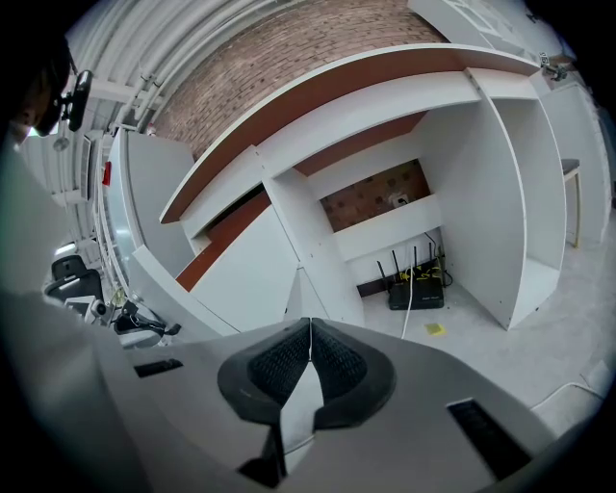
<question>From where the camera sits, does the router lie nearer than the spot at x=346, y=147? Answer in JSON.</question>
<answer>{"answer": false}</answer>
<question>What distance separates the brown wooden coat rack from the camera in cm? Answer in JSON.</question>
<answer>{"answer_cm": null}</answer>
